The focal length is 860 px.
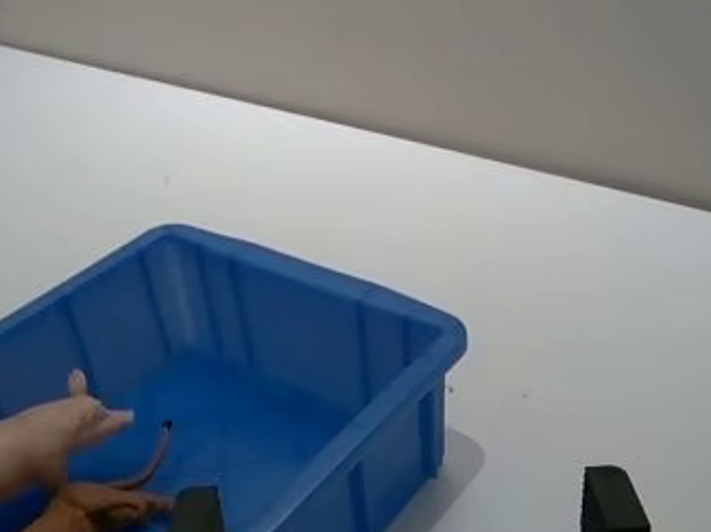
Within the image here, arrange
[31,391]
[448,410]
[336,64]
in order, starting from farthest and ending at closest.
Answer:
[336,64] > [448,410] > [31,391]

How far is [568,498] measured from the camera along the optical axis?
1.175 ft

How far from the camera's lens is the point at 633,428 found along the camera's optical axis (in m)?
0.390

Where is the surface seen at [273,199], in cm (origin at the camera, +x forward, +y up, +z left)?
(60.2, 4.6, 5.6)

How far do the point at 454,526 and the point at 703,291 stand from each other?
215mm

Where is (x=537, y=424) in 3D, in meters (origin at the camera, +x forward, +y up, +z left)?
(0.397, -0.074, -0.085)

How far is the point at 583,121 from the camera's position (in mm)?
577

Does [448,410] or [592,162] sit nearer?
[448,410]

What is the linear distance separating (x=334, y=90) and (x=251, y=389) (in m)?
0.345

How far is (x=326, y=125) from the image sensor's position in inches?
27.47

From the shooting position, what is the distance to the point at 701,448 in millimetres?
375

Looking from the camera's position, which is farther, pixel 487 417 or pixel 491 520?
pixel 487 417

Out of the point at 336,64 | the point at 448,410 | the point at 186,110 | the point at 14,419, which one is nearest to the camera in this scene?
the point at 14,419

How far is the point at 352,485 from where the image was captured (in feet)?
1.019

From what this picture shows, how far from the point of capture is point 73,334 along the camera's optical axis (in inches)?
15.55

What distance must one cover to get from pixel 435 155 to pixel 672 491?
0.337m

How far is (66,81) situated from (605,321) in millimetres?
584

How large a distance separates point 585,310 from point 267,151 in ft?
0.979

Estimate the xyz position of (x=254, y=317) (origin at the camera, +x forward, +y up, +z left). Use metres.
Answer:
(0.417, -0.025, 0.049)

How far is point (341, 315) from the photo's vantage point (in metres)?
0.379

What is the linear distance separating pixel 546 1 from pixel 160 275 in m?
0.308

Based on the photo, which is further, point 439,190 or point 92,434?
point 439,190

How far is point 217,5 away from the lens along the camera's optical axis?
28.78 inches
